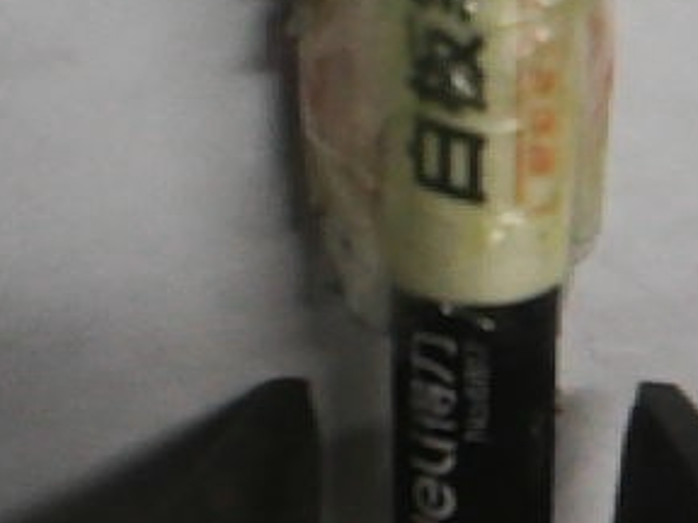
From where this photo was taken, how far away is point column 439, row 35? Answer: Roughly 0.090 m.
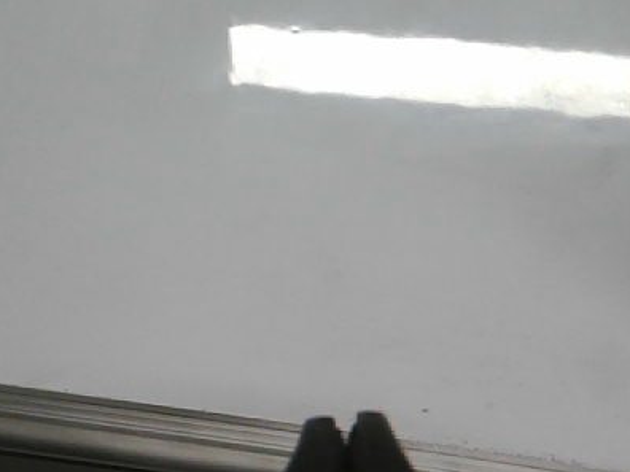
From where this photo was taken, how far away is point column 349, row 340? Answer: Roughly 0.281 m.
